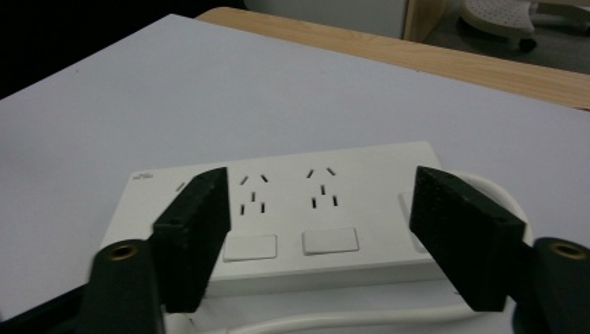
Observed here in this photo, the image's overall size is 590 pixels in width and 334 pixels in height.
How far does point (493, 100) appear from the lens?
263 millimetres

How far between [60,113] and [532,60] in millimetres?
1680

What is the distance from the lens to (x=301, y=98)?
11.63 inches

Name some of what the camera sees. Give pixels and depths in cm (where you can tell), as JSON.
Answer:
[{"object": "power strip", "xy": [292, 209], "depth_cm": 18.1}, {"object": "cord", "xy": [313, 316]}]

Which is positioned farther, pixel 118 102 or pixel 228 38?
pixel 228 38

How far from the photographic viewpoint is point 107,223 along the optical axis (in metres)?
0.220

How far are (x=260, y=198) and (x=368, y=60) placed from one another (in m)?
0.219

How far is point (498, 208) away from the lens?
75mm

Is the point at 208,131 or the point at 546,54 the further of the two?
the point at 546,54

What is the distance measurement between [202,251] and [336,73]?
27.8 cm

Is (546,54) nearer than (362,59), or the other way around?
(362,59)

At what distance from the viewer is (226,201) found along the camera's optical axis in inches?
3.93

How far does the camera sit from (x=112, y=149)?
0.904 ft

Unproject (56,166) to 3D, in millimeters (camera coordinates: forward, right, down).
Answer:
(268, -213, 0)

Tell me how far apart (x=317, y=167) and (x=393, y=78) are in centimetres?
15.7

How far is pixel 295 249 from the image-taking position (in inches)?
6.43

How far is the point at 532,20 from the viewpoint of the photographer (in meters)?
1.529

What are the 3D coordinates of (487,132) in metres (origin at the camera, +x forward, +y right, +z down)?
(0.238, 0.153, -0.027)
